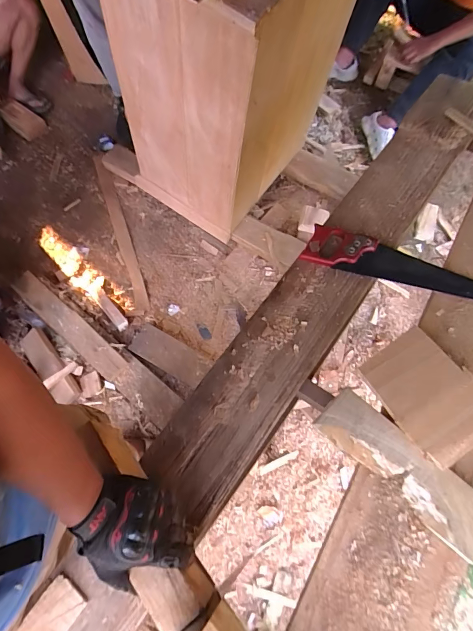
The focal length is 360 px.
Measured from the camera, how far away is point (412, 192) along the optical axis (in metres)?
0.790

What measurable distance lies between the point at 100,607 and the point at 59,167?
1.754 meters

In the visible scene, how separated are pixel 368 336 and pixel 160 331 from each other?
774 millimetres

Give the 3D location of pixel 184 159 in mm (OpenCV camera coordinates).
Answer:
(-172, -522, 1218)

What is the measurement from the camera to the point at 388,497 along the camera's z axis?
569mm

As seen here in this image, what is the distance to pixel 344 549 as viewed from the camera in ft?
1.811

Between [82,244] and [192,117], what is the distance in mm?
791

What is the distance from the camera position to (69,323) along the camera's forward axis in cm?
134.0

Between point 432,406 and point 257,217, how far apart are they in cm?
113.5

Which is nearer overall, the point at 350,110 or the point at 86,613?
the point at 86,613

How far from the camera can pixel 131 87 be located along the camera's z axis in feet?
3.544

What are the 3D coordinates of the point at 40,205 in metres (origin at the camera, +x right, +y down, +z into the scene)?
(-0.887, -0.497, 1.661)

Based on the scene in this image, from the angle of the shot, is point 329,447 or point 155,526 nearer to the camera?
point 155,526

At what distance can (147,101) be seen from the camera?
108.0 centimetres

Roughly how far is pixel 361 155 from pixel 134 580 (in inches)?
68.12

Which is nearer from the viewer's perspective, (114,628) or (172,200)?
(114,628)

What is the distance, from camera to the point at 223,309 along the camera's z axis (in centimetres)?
143.6

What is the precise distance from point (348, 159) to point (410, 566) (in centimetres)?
157.3

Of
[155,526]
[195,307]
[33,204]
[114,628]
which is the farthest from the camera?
[33,204]

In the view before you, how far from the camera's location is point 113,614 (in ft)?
1.742

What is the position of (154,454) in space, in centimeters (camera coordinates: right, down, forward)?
(-14.0, 23.8, 61.7)

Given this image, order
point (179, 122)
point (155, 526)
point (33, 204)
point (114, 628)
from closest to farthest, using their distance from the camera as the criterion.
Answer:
point (155, 526) < point (114, 628) < point (179, 122) < point (33, 204)

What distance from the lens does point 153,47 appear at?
0.907 m
